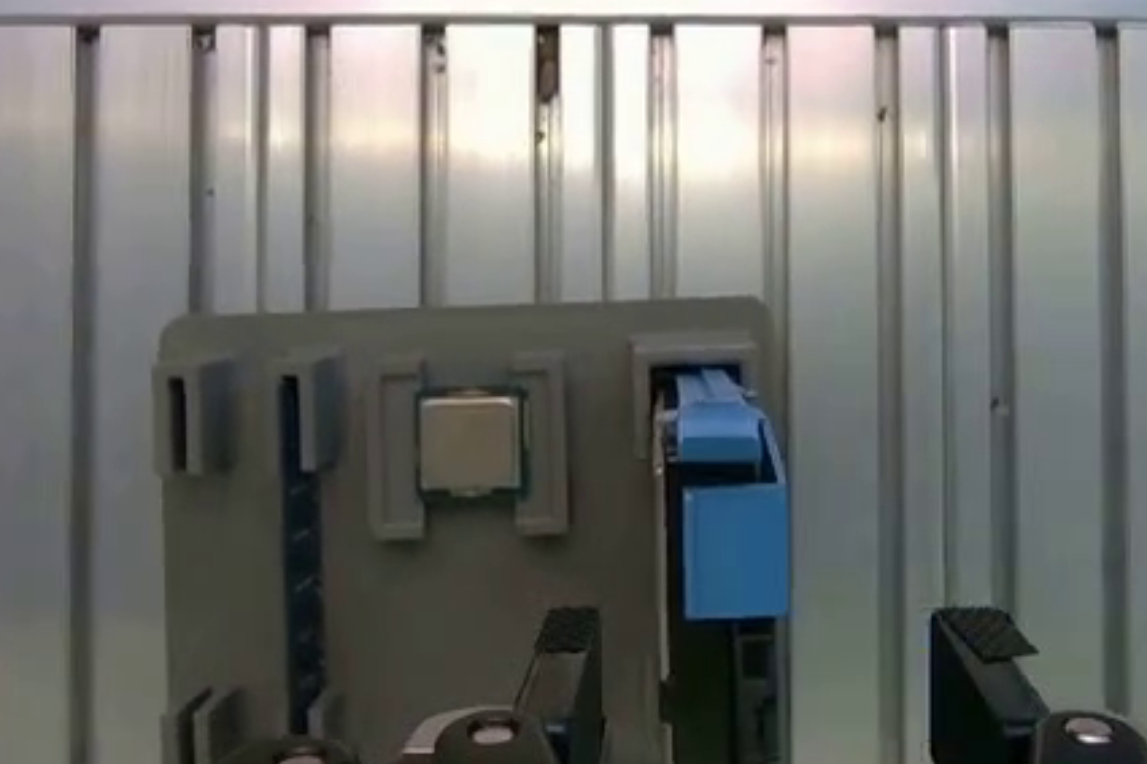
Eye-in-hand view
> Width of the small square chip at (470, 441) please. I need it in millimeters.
33 millimeters
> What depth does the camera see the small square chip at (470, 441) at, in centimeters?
34.9 centimeters
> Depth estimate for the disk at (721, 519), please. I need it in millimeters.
213 millimeters
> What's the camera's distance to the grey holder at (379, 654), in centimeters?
35.8 centimeters
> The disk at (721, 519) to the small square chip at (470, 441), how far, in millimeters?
157 millimeters
